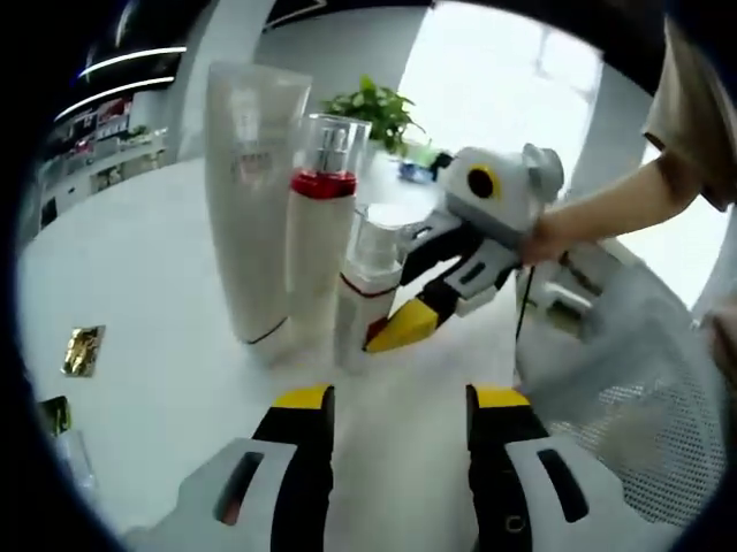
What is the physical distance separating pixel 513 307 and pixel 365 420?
0.863ft

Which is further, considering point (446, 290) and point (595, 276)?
point (595, 276)

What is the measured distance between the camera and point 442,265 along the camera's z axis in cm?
35.8

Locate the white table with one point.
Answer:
[138, 299]

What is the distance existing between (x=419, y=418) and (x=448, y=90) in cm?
241.7

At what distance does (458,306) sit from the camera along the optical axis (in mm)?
156

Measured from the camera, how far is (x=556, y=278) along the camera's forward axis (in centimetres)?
166.9

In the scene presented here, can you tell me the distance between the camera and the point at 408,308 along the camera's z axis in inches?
6.07

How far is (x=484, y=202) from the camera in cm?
16.4

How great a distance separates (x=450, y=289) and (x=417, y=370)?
0.265 feet

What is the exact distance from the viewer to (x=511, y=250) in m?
0.176

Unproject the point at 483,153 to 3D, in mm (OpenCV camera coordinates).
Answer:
(64, -92, 147)

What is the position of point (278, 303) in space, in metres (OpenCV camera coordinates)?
(-0.075, 0.013, 0.146)

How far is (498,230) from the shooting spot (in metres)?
0.173

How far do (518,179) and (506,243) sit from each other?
2.12 inches

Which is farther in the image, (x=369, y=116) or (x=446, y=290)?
(x=369, y=116)

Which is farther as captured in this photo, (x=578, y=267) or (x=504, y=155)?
(x=578, y=267)

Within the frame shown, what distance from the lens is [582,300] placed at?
0.868 metres
